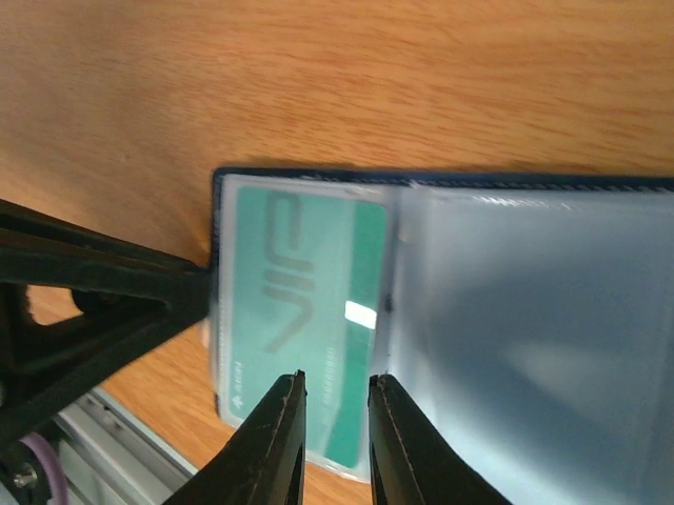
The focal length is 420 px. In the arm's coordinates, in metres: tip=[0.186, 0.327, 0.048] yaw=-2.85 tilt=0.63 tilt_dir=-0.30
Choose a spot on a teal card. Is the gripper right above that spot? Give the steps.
Teal card: pixel (305, 305)
Where the gripper would land: (393, 353)
Gap right in the picture ≈ -0.028 m
Gap up in the picture ≈ 0.011 m
Picture right, in the arm's axes = (cos(yaw), sin(yaw)) = (cos(-2.85), sin(-2.85)) = (-0.958, -0.287)
Picture up, in the arm's axes = (-sin(yaw), cos(yaw)) = (0.287, -0.958)
Move = gap right * picture right + gap up * picture up = -0.028 * (-0.958, -0.287) + 0.011 * (0.287, -0.958) = (0.030, -0.003) m
New position = tip + move = (0.186, 0.327) + (0.030, -0.003) = (0.216, 0.324) m
Length of the move = sqrt(0.030^2 + (-0.003)^2) = 0.030 m
Lined up (within 0.02 m)? 0.030 >= 0.02, so no
